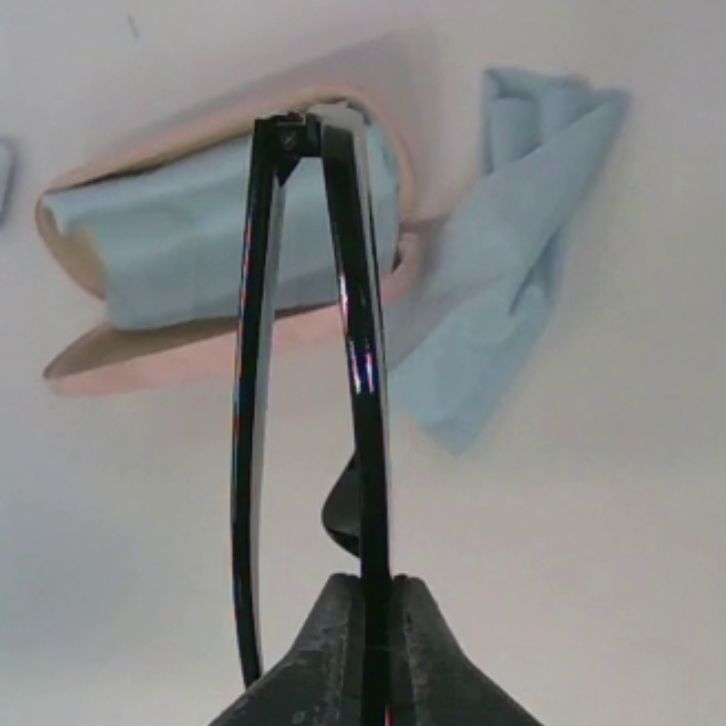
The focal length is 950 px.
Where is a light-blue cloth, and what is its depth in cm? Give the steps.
Location: (474, 315)
Endpoints: (423, 428), (564, 79)
Size in the image = sqrt((564 - 423)**2 + (428 - 79)**2) = 376 px
Physical size ~ 12.8 cm
Distance from the camera = focal length * physical size / size in the image = 950 * 12.8 / 376 = 32.3 cm
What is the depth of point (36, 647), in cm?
42.9
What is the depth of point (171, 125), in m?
0.411
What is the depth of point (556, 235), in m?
0.322
